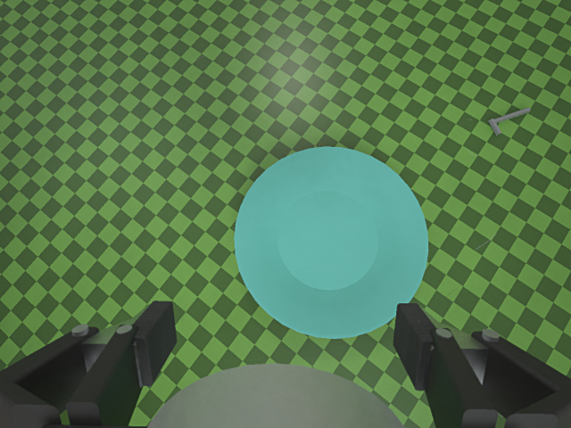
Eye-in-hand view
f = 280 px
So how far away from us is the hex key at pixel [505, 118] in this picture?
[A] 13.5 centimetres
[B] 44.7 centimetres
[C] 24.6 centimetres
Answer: C
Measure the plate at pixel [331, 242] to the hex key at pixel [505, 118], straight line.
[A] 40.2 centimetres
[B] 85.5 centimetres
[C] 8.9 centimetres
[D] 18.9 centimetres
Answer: D
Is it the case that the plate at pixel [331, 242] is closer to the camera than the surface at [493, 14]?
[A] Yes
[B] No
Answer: A
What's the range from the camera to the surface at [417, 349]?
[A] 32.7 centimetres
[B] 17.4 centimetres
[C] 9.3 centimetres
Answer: C
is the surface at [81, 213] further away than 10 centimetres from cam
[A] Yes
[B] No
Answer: A
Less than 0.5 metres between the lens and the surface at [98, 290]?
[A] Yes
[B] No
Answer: A
